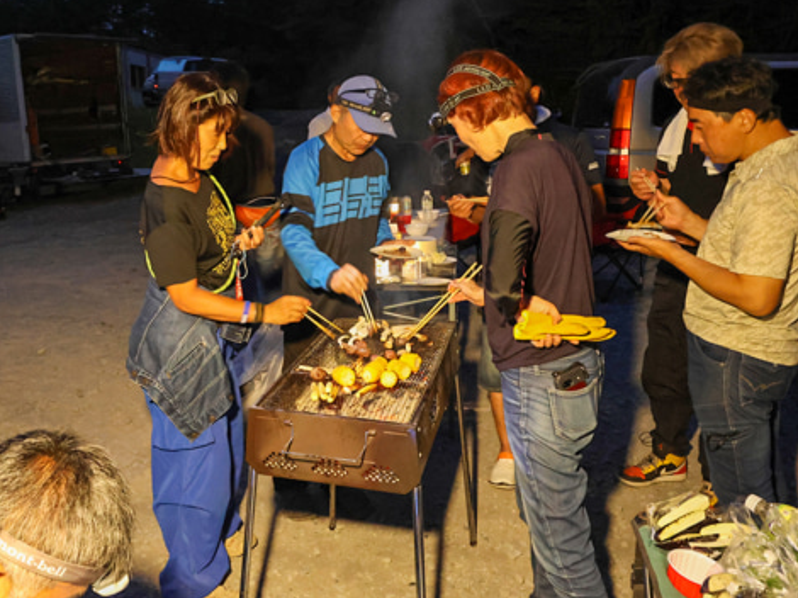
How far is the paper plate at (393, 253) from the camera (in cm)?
388.3
